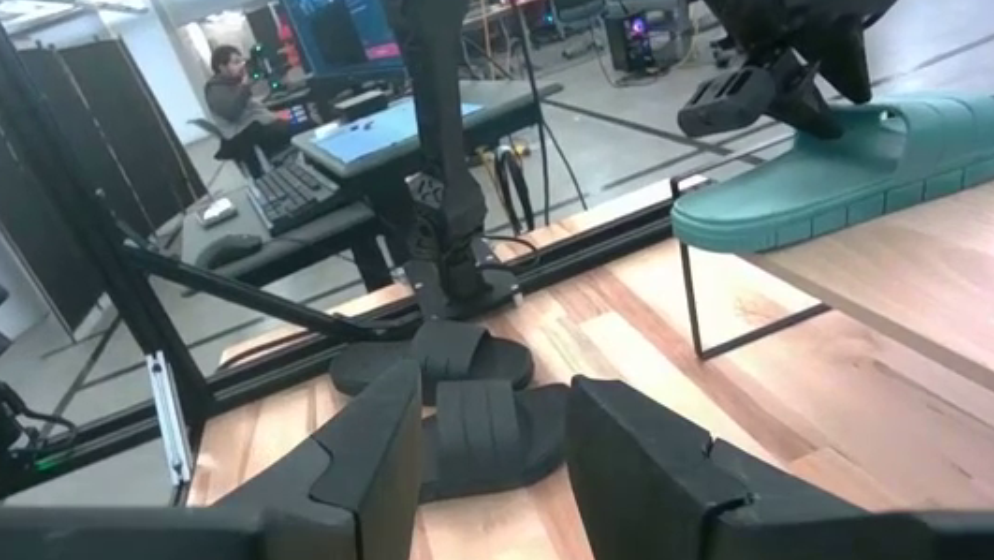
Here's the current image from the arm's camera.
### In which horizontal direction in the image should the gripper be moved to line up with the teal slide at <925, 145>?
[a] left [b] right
b

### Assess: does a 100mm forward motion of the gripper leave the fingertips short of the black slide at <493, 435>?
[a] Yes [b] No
a

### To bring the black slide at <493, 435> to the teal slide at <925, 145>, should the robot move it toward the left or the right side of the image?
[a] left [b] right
b

